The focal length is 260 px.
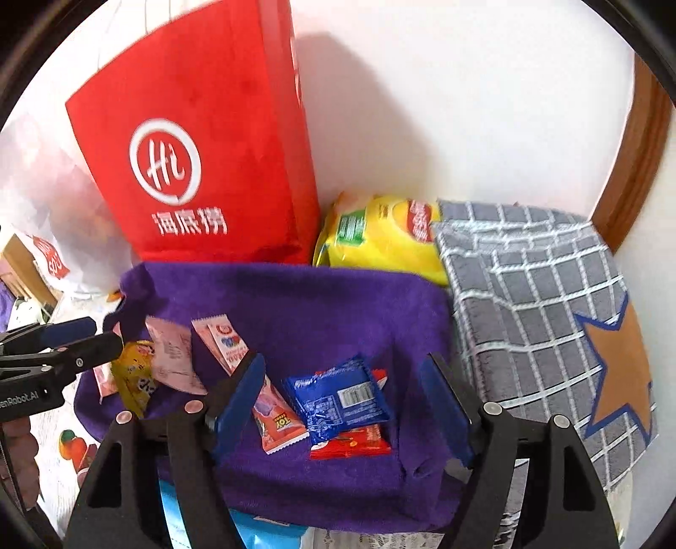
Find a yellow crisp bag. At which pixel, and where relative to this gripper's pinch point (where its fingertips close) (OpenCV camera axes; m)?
(380,237), offset (0.036, -0.086, 0.122)

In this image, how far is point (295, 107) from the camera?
17.8 centimetres

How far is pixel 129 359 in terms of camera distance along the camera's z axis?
16.0cm

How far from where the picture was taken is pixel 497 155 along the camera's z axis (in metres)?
0.247

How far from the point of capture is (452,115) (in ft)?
0.723

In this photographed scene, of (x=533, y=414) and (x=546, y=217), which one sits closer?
(x=533, y=414)

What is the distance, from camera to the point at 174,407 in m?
0.180

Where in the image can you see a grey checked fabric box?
[541,304]

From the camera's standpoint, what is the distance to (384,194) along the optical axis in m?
0.305

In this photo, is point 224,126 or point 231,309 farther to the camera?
point 231,309

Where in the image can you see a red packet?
[350, 444]

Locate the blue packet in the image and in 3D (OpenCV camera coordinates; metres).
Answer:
(338, 397), at (-0.003, 0.071, 0.156)

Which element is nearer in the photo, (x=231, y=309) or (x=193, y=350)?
(x=193, y=350)

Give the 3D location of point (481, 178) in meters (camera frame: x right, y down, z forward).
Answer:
(0.175, -0.138, 0.274)

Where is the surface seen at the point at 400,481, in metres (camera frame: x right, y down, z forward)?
(0.040, 0.136, 0.142)

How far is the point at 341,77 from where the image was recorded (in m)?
0.199

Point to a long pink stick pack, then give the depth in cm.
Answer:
(275,416), 16.9 cm

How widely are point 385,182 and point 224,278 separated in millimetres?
214

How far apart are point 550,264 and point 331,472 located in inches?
11.42

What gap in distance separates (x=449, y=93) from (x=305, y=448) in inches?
13.99

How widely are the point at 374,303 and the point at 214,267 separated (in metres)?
0.166

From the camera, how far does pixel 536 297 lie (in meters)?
0.208

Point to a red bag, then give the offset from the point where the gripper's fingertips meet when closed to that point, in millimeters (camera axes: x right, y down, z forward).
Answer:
[203, 169], offset (-111, -129, 38)
